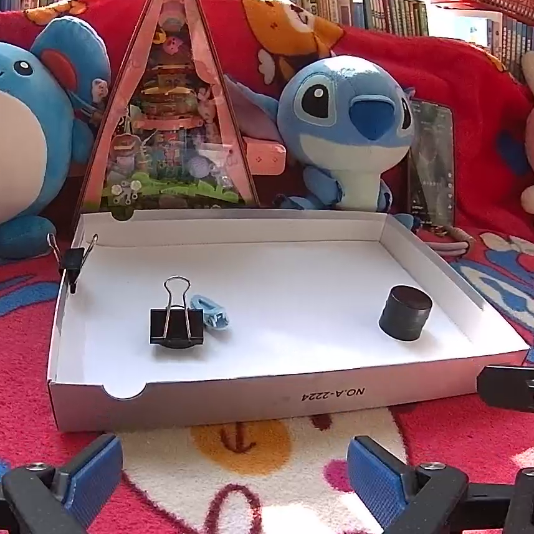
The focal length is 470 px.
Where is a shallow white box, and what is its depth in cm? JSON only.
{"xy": [455, 281], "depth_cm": 35.5}
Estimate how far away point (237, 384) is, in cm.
22.9
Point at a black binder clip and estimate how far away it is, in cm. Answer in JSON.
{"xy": [177, 327], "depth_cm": 28.6}
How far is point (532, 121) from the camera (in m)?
0.502
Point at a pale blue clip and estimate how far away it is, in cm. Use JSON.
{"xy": [213, 313], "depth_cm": 30.4}
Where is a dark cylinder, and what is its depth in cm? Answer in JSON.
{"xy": [406, 313], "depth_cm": 31.5}
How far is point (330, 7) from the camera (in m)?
0.485
